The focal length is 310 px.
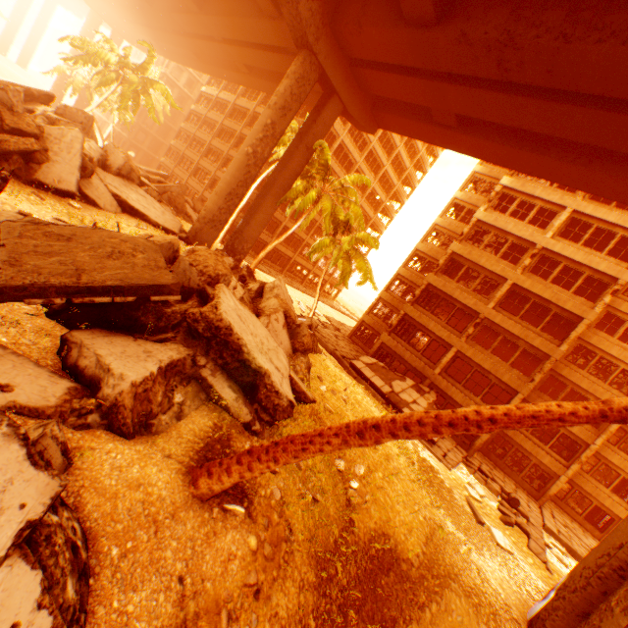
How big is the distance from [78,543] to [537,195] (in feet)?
94.2

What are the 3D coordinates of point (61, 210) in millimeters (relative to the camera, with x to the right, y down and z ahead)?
(-9644, -3951, 11984)

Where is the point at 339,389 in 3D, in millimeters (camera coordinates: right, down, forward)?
(1133, 3399, 14219)

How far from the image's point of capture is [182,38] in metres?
34.8

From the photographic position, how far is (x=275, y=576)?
546 centimetres

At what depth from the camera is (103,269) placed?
5523 mm

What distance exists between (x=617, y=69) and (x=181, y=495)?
56.4 feet

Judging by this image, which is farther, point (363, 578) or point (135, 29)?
point (135, 29)

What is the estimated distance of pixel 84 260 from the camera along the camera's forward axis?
554 cm

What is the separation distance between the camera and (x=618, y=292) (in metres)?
22.9

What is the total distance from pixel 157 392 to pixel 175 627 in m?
3.10

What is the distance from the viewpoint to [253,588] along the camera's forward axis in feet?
16.4

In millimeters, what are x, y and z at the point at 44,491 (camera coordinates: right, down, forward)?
(-2426, 1595, 2828)

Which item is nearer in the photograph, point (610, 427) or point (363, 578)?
point (363, 578)

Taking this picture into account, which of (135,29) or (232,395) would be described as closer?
(232,395)

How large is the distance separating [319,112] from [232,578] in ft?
77.7

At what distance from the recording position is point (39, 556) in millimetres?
2846

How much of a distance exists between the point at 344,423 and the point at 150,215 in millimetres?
17869

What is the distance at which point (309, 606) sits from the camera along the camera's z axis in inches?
234

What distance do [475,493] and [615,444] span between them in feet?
57.7

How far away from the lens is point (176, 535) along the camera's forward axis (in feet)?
14.2

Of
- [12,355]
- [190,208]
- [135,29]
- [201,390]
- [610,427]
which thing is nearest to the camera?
[12,355]

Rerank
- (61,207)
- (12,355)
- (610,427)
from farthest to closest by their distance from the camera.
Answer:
1. (610,427)
2. (61,207)
3. (12,355)
